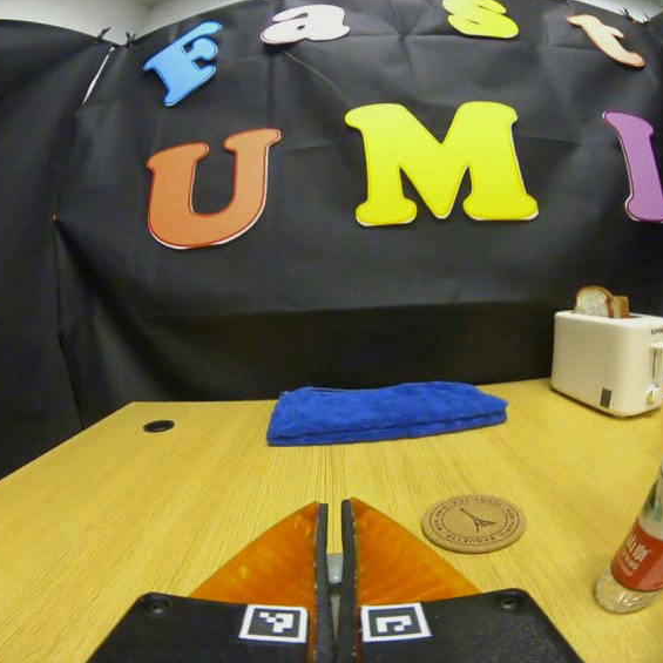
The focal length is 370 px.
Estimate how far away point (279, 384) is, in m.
0.704
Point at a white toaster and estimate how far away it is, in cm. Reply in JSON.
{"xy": [609, 359], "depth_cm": 43.0}
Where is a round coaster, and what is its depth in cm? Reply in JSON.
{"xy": [474, 523], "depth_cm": 27.6}
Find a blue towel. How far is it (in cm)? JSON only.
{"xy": [323, 415], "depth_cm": 51.3}
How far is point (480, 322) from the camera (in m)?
0.632
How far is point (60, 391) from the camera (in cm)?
69.3
